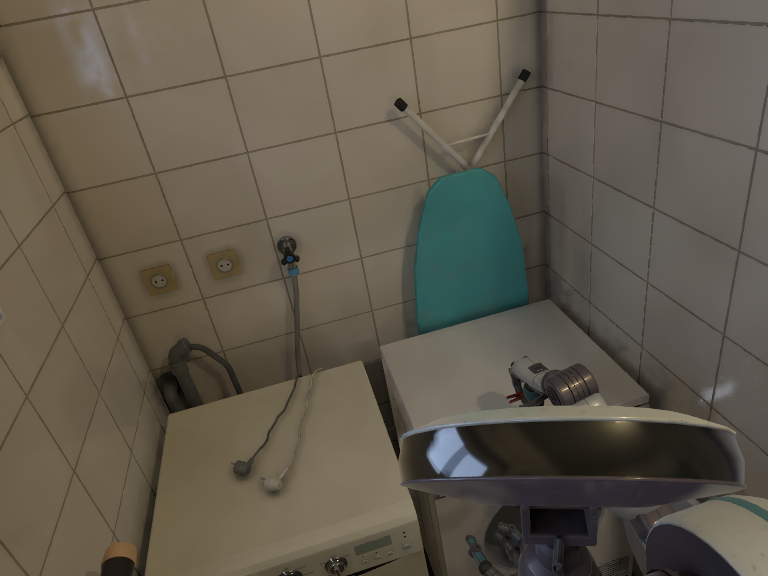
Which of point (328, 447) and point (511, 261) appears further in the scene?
point (511, 261)

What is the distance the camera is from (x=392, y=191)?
167.9 cm

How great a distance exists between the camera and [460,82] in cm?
157.8

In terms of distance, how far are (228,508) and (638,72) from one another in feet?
4.46

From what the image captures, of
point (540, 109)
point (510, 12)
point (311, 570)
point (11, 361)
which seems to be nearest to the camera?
point (11, 361)

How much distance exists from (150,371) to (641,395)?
56.72 inches

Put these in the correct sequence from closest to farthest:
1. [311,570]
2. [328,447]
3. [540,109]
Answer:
[311,570], [328,447], [540,109]

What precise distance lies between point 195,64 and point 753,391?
1.47 m

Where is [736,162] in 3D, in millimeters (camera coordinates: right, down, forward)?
(647, -230, 1020)

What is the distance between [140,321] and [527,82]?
135.2cm

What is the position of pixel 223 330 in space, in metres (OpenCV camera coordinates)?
(-0.508, 0.134, 1.757)

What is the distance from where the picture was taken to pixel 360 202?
1671mm

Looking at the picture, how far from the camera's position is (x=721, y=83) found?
1.01 meters

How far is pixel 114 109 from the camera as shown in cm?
140.1

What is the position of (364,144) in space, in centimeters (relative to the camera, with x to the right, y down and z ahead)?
(-5.6, -41.2, 159.4)

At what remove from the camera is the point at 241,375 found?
6.067 feet

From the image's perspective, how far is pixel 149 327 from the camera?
66.64 inches

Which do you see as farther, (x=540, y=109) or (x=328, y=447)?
(x=540, y=109)

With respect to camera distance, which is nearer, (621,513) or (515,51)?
(621,513)

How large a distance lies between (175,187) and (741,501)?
4.686 feet

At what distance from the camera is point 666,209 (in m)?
1.24

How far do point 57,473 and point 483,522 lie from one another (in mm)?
1025

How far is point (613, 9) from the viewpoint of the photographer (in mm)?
1242
